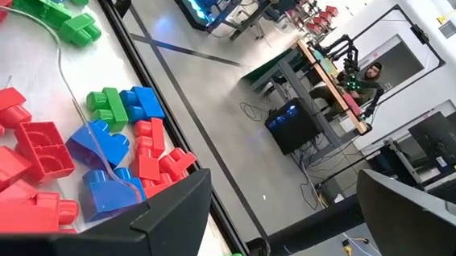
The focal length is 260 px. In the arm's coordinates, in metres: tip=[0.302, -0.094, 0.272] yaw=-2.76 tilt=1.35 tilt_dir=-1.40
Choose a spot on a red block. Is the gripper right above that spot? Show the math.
Red block: pixel (42, 146)
Going straight down, the gripper lands: below the picture
Error right in the picture: about -0.109 m
Error up in the picture: about 0.144 m
Picture right, in the arm's axes = (cos(yaw), sin(yaw)) = (cos(-2.76), sin(-2.76)) = (-0.928, -0.372)
Picture up, in the arm's axes = (-sin(yaw), cos(yaw)) = (0.372, -0.928)
Move = error right * picture right + error up * picture up = -0.109 * (-0.928, -0.372) + 0.144 * (0.372, -0.928) = (0.155, -0.093) m
Target = tip + move = (0.302, -0.094) + (0.155, -0.093) = (0.457, -0.187) m
Distance to move = sqrt(0.155^2 + (-0.093)^2) = 0.181 m
Lined up (within 0.02 m)? 0.181 >= 0.02, so no
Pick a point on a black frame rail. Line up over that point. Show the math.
Black frame rail: pixel (219, 214)
Going straight down, the gripper lands: below the picture
Error right in the picture: about 0.160 m
Error up in the picture: about 0.207 m
Picture right, in the arm's axes = (cos(yaw), sin(yaw)) = (cos(-2.76), sin(-2.76)) = (-0.928, -0.372)
Picture up, in the arm's axes = (-sin(yaw), cos(yaw)) = (0.372, -0.928)
Move = error right * picture right + error up * picture up = 0.160 * (-0.928, -0.372) + 0.207 * (0.372, -0.928) = (-0.071, -0.252) m
Target = tip + move = (0.302, -0.094) + (-0.071, -0.252) = (0.231, -0.346) m
Distance to move = sqrt((-0.071)^2 + (-0.252)^2) = 0.262 m
Already lined up (within 0.02 m)? 0.262 >= 0.02, so no
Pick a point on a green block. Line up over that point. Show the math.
Green block: pixel (105, 104)
Going straight down, the gripper lands: below the picture
Error right in the picture: about -0.092 m
Error up in the picture: about 0.272 m
Picture right, in the arm's axes = (cos(yaw), sin(yaw)) = (cos(-2.76), sin(-2.76)) = (-0.928, -0.372)
Picture up, in the arm's axes = (-sin(yaw), cos(yaw)) = (0.372, -0.928)
Move = error right * picture right + error up * picture up = -0.092 * (-0.928, -0.372) + 0.272 * (0.372, -0.928) = (0.187, -0.218) m
Target = tip + move = (0.302, -0.094) + (0.187, -0.218) = (0.489, -0.312) m
Distance to move = sqrt(0.187^2 + (-0.218)^2) = 0.287 m
Already lined up (within 0.02 m)? 0.287 >= 0.02, so no
